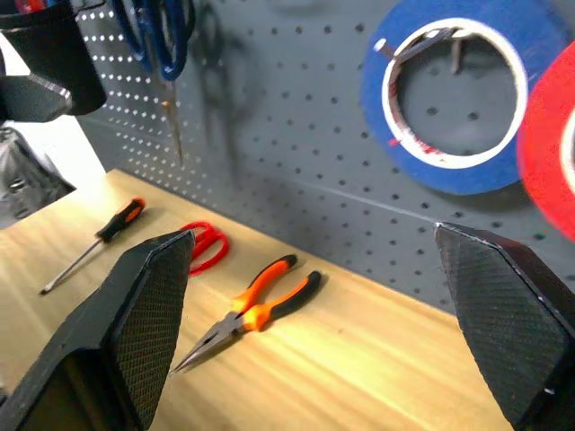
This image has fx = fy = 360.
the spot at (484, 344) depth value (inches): 3.1
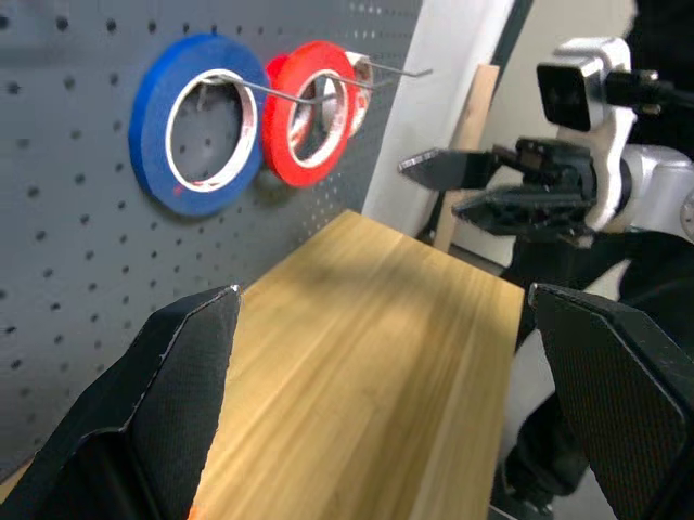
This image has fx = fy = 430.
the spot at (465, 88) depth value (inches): 44.9
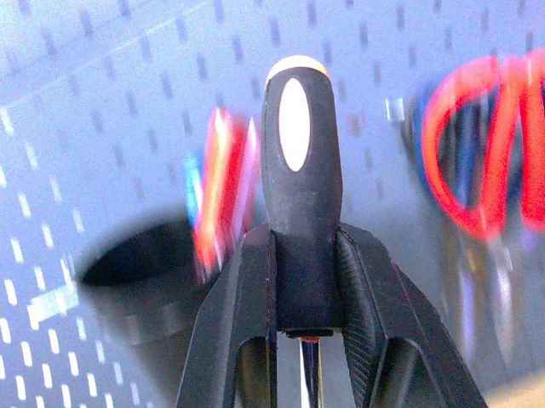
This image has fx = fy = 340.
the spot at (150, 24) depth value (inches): 8.2
